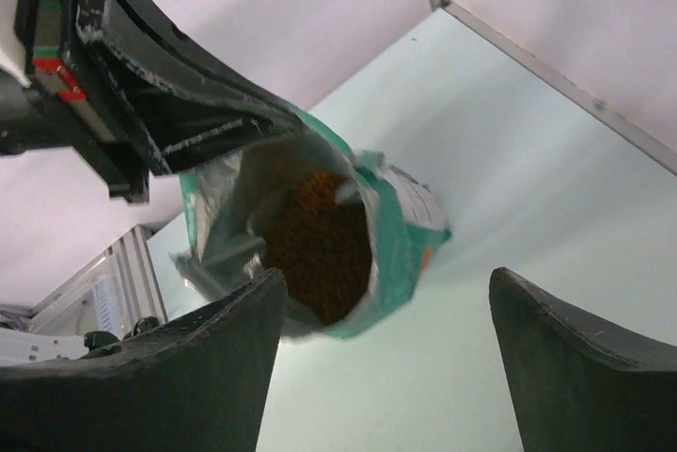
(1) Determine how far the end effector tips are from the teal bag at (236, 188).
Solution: ~17.5 cm
